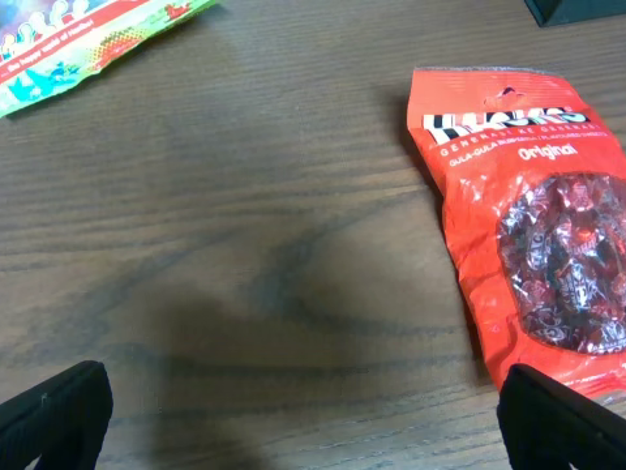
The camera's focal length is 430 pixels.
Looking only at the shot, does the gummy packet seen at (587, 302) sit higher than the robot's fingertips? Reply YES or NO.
YES

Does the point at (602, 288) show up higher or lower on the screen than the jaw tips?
higher

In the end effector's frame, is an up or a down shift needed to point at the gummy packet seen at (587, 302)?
down

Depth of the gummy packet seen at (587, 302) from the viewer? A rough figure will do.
17 cm

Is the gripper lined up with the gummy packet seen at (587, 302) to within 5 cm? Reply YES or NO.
NO

